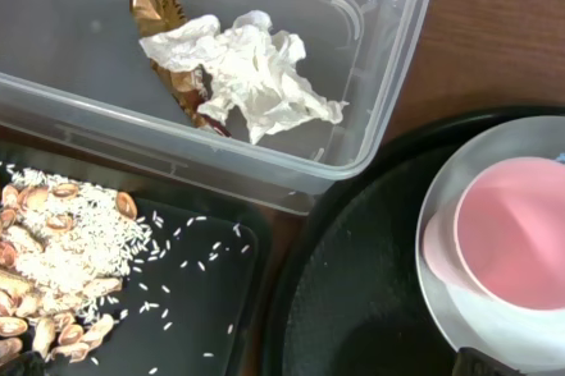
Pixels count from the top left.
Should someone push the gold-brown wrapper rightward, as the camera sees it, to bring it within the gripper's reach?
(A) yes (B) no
(A) yes

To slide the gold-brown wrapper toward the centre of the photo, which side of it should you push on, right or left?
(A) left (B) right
(A) left

